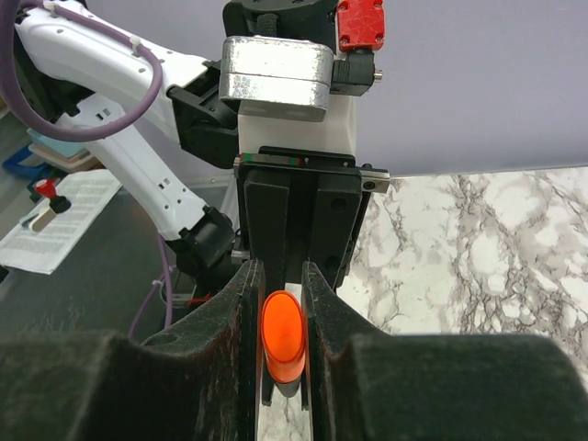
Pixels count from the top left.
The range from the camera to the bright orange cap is 12 cm.
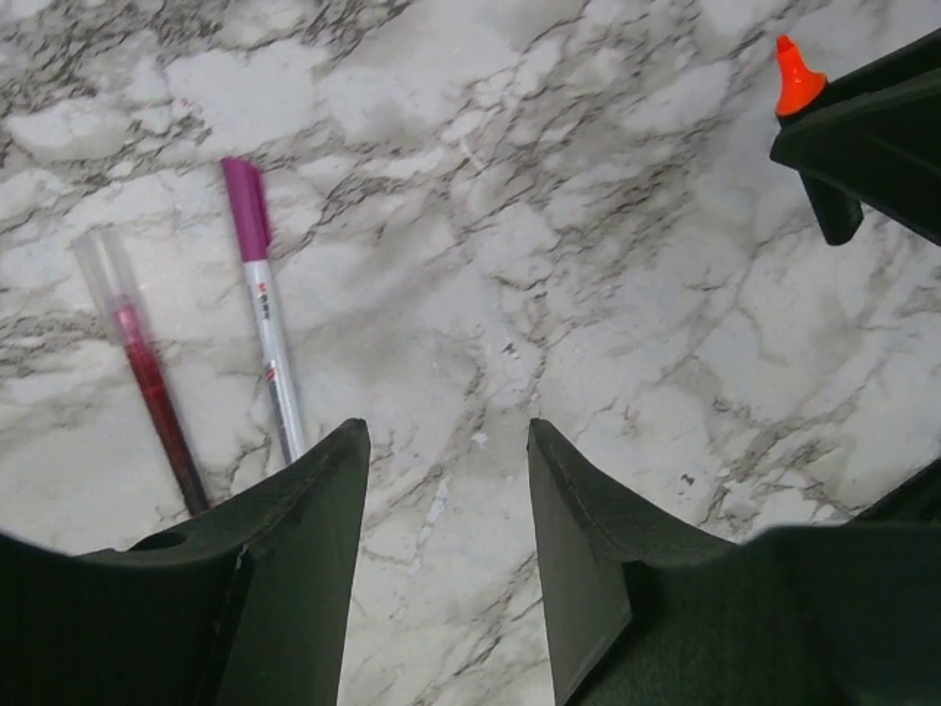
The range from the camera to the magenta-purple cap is 23 cm.
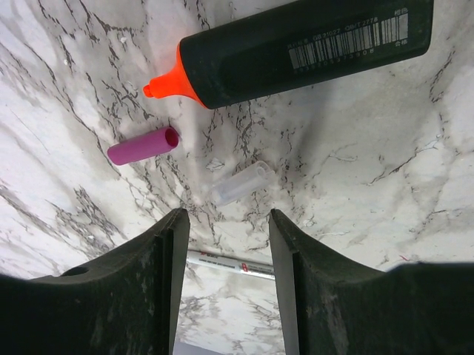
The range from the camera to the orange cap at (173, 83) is 11 cm.
